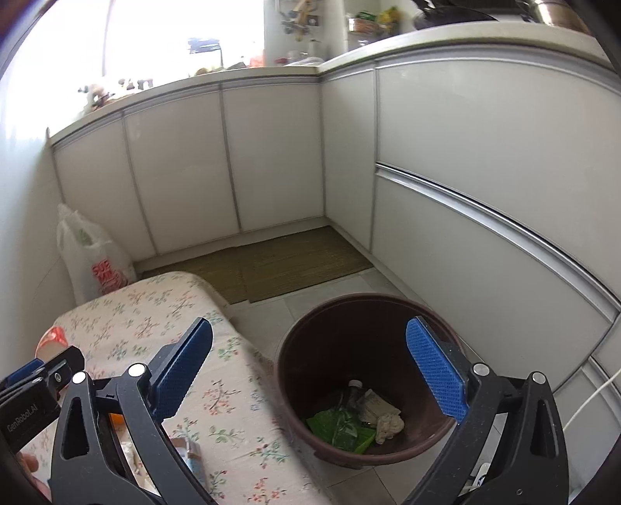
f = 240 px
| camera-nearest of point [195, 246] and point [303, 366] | Point [303, 366]. |
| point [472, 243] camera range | 0.412 m. |
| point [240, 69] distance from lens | 0.664 m. |
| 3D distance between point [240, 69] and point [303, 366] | 0.946 m. |
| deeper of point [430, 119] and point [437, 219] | Point [437, 219]. |
